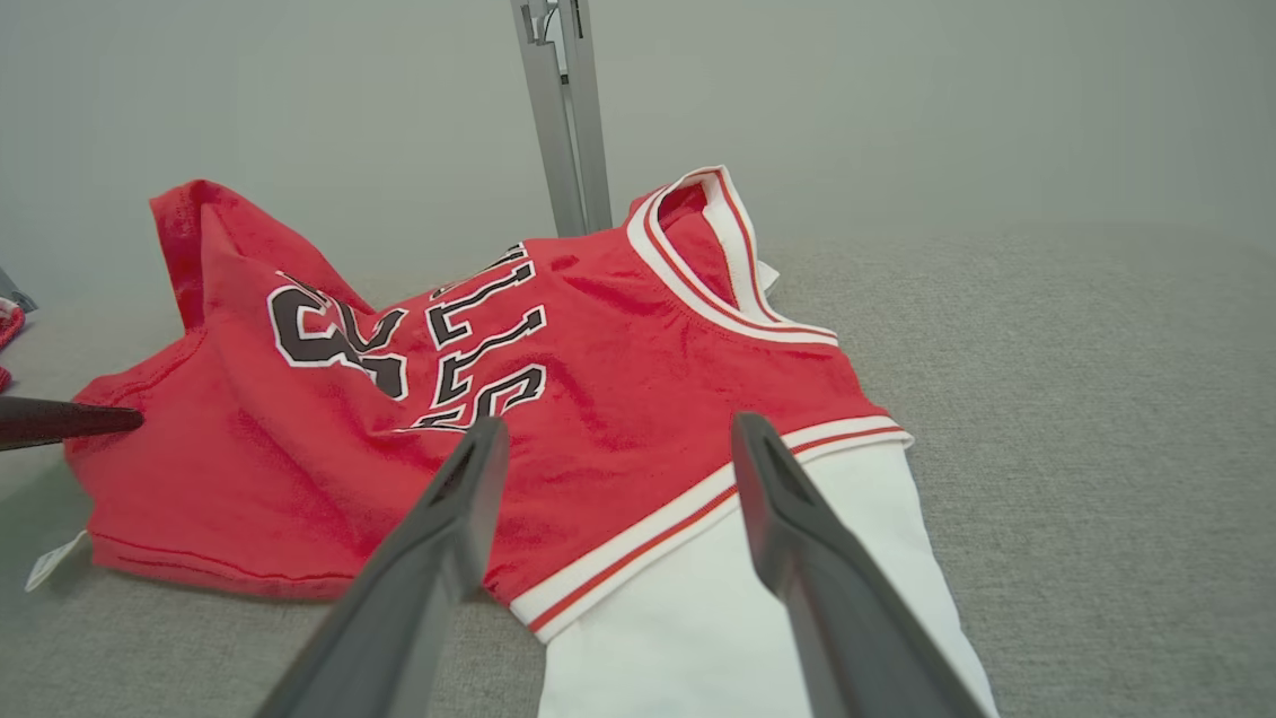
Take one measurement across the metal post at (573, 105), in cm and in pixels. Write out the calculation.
Actual size ≈ 7.7 cm
Edge pixels: (532, 111), (598, 102)
Apparent size = √((598 - 532)² + (111 - 102)²) = 67 px
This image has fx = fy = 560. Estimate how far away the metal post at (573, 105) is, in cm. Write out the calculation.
Distance from the camera = focal length × actual size / apparent size = 560 × 7.7 / 67 = 64.4 cm
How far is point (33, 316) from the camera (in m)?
0.476
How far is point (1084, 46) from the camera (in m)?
0.525
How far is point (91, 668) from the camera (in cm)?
19.9
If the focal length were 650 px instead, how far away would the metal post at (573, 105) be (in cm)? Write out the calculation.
Distance from the camera = focal length × actual size / apparent size = 650 × 7.7 / 67 = 74.7 cm
